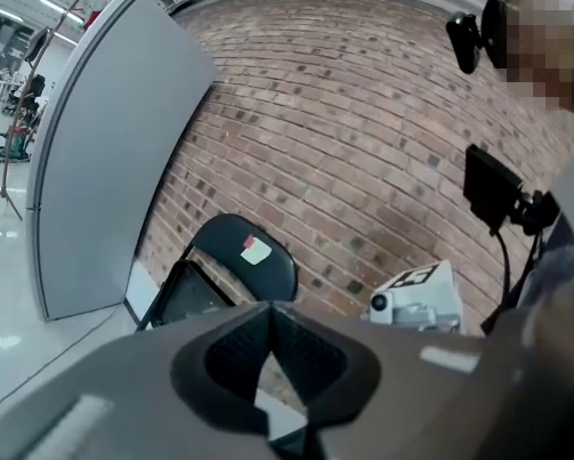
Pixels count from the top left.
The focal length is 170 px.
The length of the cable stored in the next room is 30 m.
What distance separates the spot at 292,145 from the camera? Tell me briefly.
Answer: It's about 561 millimetres away.
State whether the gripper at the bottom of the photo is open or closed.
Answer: Closed or nearly closed
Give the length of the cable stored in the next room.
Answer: 30 m
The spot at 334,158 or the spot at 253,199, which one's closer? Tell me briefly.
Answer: The spot at 334,158, it seems.
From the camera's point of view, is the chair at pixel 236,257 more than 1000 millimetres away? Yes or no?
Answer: no
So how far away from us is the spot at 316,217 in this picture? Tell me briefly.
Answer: The camera is 543 millimetres from the spot at 316,217.
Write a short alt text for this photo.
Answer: A tilted wide-angle view past a dark gripper shows a black folding chair against a brick wall.
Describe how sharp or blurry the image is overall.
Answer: Somewhat soft and blurry
